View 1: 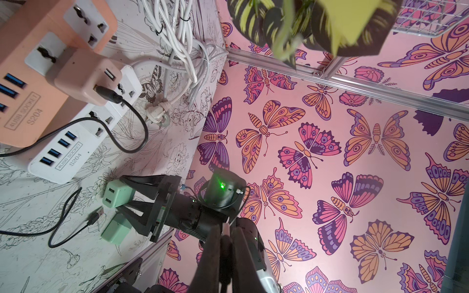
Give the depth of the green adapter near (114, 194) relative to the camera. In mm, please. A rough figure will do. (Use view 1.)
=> ~283 millimeters.
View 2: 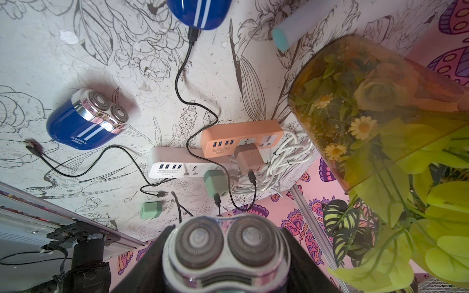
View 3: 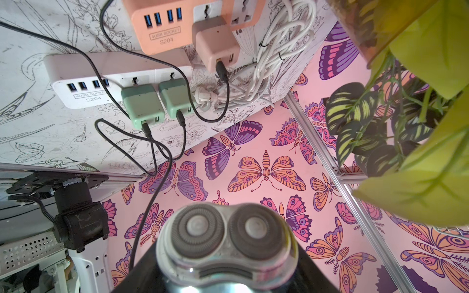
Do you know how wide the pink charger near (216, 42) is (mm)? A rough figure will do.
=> ~45 millimeters.
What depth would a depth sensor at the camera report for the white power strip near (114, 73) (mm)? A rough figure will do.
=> ~189 millimeters.
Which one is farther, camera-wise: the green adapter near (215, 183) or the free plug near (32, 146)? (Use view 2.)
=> The green adapter.
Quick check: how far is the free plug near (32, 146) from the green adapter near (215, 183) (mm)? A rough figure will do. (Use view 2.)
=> ~258 millimeters.
